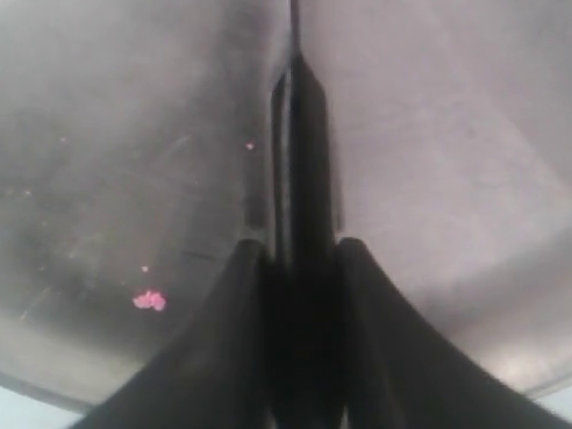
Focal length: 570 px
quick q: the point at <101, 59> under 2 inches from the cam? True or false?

false

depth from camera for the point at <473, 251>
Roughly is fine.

Around 5 inches.

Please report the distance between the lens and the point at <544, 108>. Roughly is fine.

It's roughly 5 inches from the lens.

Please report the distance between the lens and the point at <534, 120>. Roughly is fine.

5 inches from the camera.

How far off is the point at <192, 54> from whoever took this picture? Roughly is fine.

I'd say 5 inches.

